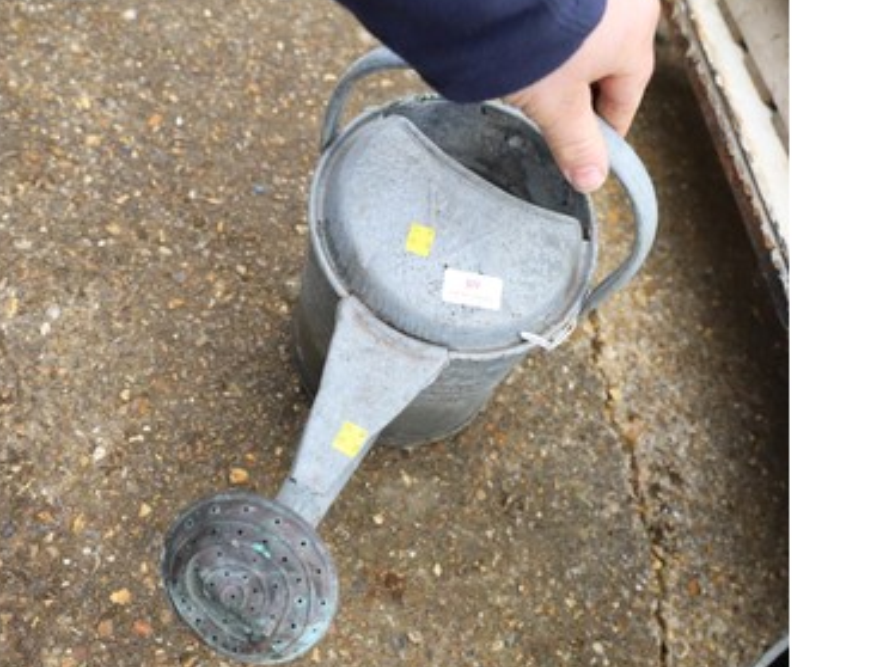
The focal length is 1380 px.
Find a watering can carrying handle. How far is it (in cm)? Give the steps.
Pixel: (615, 163)
Opposite edges: (343, 75), (654, 235)
Apparent span = √((654 − 343)² + (235 − 75)²) = 350 px
True span ≈ 24.7 cm
Distance from the camera = focal length × true span / apparent span = 1380 × 24.7 / 350 = 97.4 cm
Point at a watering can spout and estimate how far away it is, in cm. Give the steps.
Pixel: (355, 405)
Opposite edges: (297, 512), (393, 328)
Apparent span = √((393 − 297)² + (512 − 328)²) = 208 px
True span ≈ 15.8 cm
Distance from the camera = focal length × true span / apparent span = 1380 × 15.8 / 208 = 104.8 cm
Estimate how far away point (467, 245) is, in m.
1.05
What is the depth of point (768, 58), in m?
1.49
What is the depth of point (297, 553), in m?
0.96
